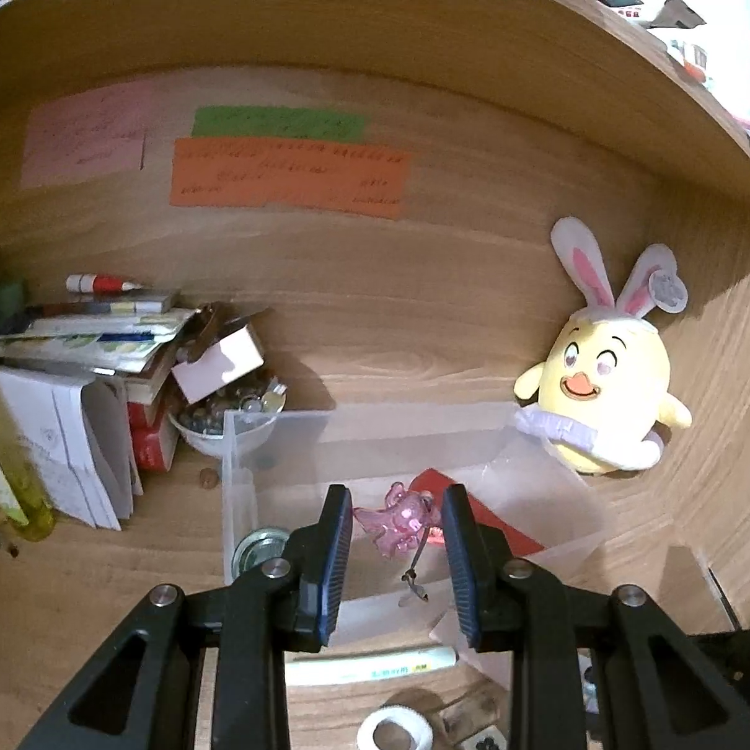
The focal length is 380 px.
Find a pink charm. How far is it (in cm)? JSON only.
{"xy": [410, 516], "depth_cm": 12.5}
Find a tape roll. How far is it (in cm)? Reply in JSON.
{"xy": [414, 723], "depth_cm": 15.0}
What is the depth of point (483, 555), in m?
0.08
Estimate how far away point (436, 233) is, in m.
0.34
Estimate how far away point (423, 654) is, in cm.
19.6
